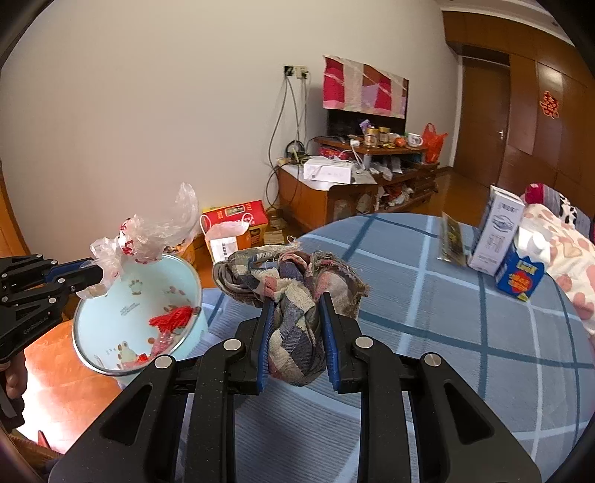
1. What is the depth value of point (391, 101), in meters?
Roughly 1.45 m.
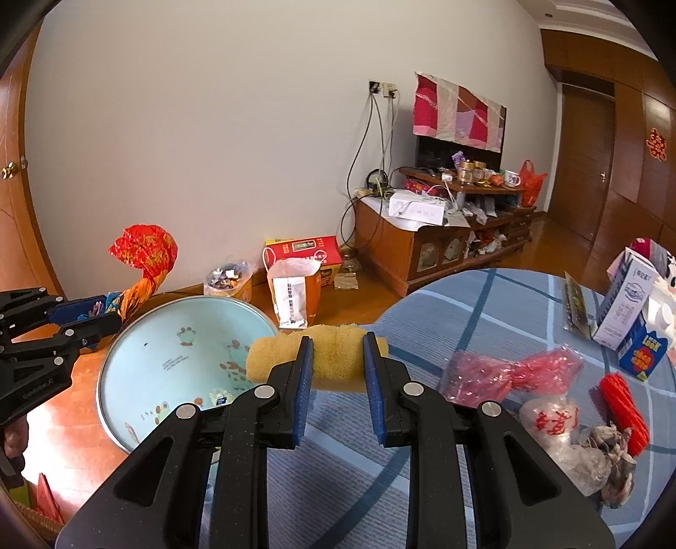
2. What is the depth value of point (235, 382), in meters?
Roughly 0.37 m.
